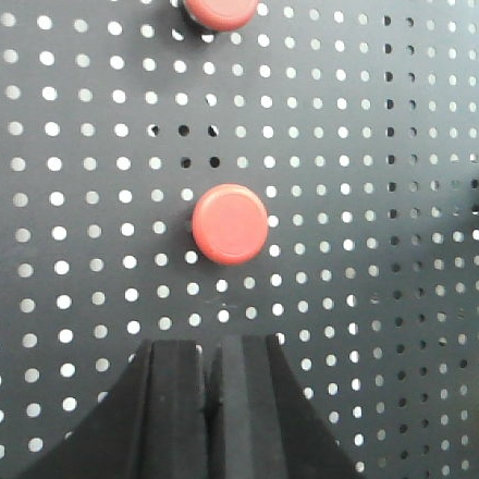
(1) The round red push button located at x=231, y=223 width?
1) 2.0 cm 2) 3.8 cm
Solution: 2
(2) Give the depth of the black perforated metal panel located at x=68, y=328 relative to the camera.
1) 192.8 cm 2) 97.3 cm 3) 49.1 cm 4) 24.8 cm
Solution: 4
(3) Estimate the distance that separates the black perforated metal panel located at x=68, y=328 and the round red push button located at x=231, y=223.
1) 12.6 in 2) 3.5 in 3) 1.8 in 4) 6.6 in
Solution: 2
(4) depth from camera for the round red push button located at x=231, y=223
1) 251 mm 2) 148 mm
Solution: 1
